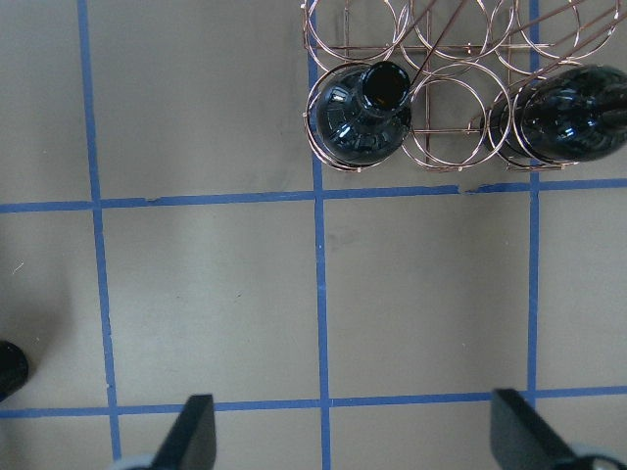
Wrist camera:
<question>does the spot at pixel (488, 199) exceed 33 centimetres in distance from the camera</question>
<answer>yes</answer>
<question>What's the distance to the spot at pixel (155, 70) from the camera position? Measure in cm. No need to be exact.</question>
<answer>~48 centimetres</answer>
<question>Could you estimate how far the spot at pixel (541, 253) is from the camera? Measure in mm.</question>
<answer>~504 millimetres</answer>
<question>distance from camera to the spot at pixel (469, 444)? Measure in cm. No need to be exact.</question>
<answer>~53 centimetres</answer>
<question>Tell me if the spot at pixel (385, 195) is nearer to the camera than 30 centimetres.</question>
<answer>no</answer>
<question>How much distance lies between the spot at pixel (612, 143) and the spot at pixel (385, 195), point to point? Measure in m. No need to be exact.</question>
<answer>~0.22 metres</answer>
